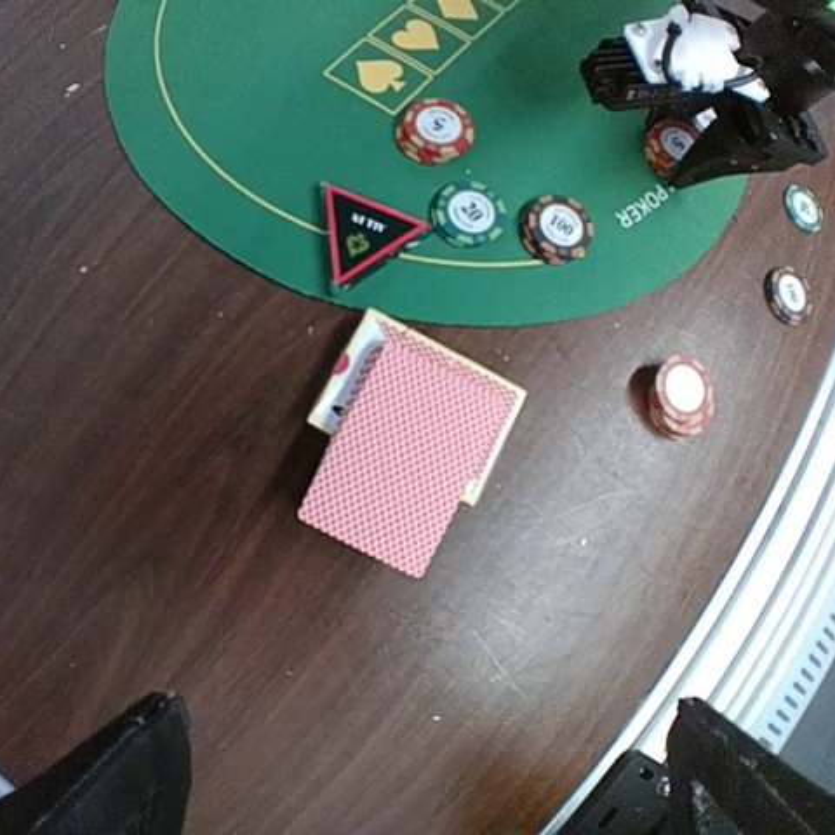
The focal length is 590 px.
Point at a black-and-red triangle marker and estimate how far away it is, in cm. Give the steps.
Pixel: (371, 230)
Opposite edges: (329, 237), (427, 229)
Span in the image = √((427 - 329)² + (237 - 229)²) = 98 px
True span ≈ 5.3 cm
Distance = focal length · true span / span in the image = 590 · 5.3 / 98 = 31.9 cm
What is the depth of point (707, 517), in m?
0.32
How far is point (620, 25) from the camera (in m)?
0.35
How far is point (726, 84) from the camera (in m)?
0.23
